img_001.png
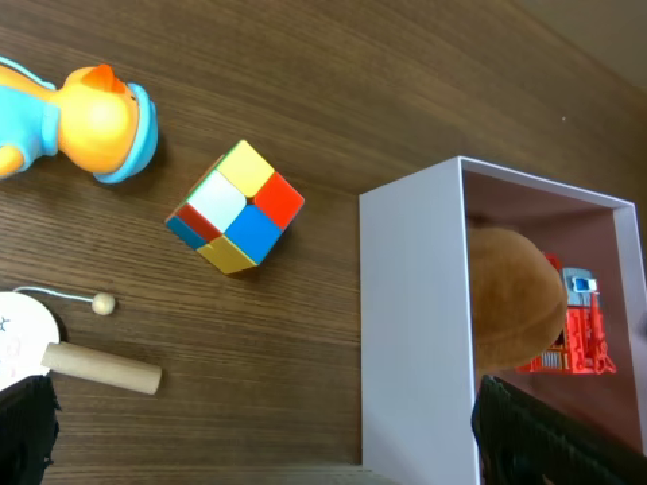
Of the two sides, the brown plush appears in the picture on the right.
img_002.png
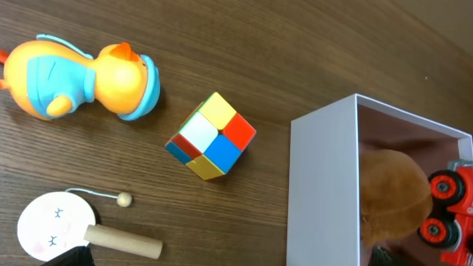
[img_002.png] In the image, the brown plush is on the right.
